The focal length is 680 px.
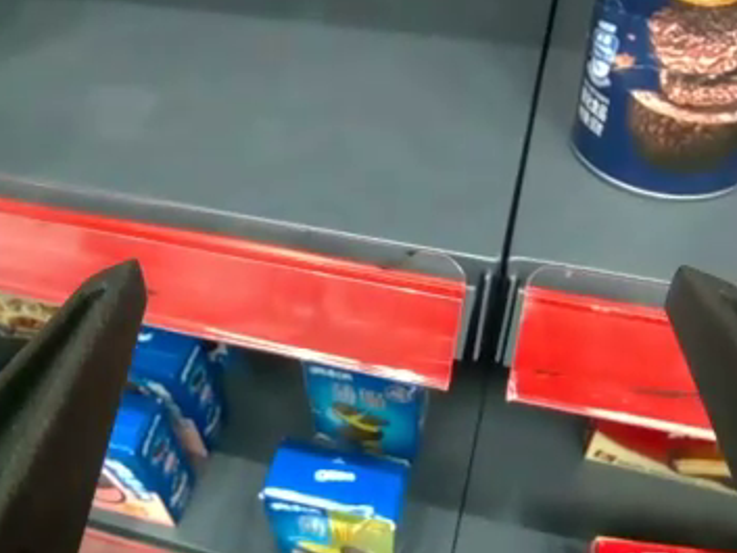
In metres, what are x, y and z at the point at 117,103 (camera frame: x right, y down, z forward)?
(-0.108, -0.075, 0.297)

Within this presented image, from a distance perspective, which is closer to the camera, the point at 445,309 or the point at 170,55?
the point at 445,309

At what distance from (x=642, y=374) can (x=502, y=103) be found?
126 millimetres

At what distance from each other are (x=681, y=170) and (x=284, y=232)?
13.6 centimetres

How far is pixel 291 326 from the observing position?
0.803ft

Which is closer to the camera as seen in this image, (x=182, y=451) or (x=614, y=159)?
(x=614, y=159)

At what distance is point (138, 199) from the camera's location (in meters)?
0.255

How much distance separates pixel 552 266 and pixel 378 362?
2.67 inches

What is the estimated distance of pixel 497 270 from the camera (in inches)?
8.92

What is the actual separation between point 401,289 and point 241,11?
189 millimetres

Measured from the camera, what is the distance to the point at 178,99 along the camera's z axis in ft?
0.969

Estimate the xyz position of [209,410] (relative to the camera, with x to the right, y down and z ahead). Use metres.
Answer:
(-0.131, 0.111, 0.559)

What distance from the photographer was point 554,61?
30.1 centimetres

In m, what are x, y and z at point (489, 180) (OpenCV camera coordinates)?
(0.044, -0.035, 0.252)

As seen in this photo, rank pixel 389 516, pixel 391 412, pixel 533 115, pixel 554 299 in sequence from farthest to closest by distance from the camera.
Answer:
pixel 391 412 > pixel 389 516 > pixel 533 115 > pixel 554 299

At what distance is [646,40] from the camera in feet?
0.678

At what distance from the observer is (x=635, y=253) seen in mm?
223

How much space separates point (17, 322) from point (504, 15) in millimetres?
542

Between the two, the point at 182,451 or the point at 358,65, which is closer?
the point at 358,65

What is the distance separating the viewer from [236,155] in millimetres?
269

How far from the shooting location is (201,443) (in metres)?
0.550

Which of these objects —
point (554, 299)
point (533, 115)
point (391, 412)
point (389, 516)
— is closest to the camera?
point (554, 299)

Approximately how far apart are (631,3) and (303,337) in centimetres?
14.9
